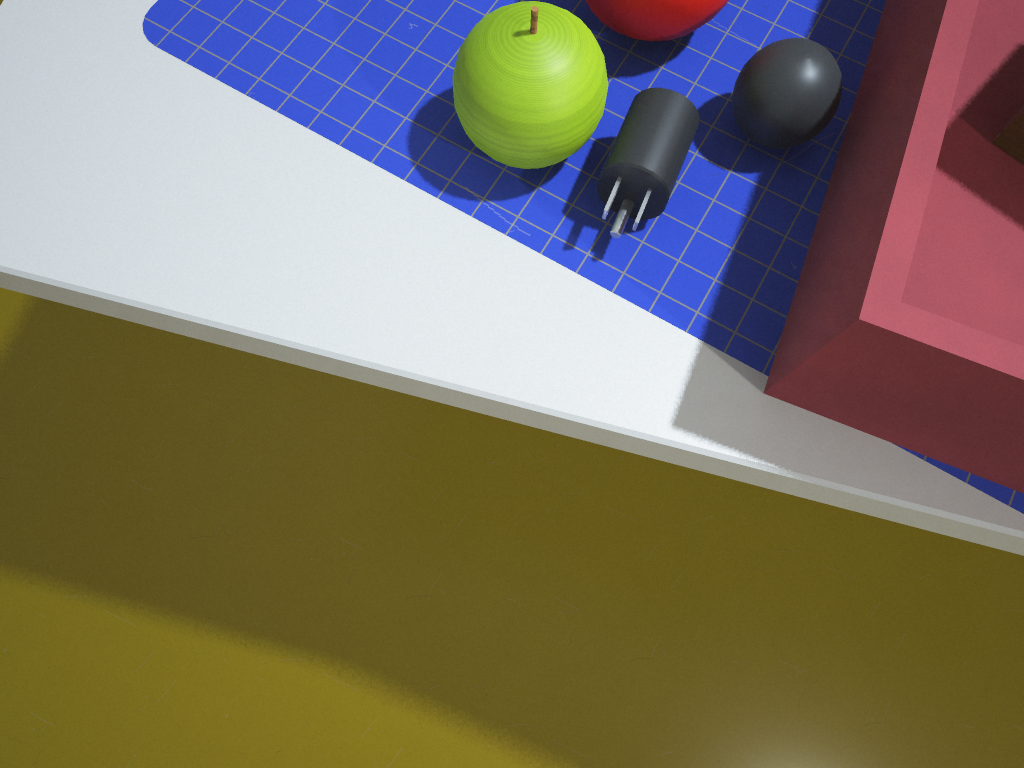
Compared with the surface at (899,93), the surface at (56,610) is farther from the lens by 59.0cm.
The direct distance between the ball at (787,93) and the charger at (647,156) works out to 6.3cm.
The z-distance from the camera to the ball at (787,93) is 26.8cm.
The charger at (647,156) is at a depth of 26.1cm.
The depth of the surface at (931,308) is 27.9cm.
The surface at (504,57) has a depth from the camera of 24.9cm.
